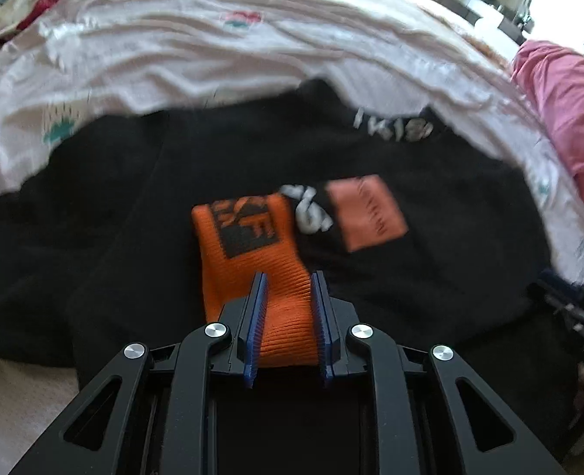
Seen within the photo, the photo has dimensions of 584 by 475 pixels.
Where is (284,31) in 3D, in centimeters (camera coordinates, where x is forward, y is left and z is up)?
(27.2, 0.9, 26.7)

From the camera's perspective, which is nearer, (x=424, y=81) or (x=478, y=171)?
(x=478, y=171)

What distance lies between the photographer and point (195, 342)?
0.072 meters

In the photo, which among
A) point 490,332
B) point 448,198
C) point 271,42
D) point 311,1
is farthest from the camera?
point 311,1

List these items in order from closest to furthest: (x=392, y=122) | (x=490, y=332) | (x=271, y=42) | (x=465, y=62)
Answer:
(x=490, y=332) → (x=392, y=122) → (x=271, y=42) → (x=465, y=62)

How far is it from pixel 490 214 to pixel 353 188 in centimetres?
14.9

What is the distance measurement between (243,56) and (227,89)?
0.180 ft

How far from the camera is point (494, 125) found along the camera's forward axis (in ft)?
0.954

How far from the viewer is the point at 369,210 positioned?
16.5 cm

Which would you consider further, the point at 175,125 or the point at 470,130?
the point at 470,130

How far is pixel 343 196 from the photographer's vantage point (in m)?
0.164

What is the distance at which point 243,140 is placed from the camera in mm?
168

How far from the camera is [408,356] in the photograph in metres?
0.075

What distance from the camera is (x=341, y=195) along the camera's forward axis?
16.5cm

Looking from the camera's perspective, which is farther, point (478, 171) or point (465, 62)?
point (465, 62)

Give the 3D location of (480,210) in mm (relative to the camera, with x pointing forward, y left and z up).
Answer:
(197, -171, 21)

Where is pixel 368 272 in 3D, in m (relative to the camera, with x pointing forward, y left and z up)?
(0.148, -0.044, -0.021)

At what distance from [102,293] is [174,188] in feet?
0.230

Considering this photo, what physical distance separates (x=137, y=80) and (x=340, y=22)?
336mm

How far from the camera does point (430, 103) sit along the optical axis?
26.8 centimetres

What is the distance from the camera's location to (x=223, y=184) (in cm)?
14.9

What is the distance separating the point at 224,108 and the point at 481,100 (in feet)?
1.353

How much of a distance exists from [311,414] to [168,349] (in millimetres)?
73
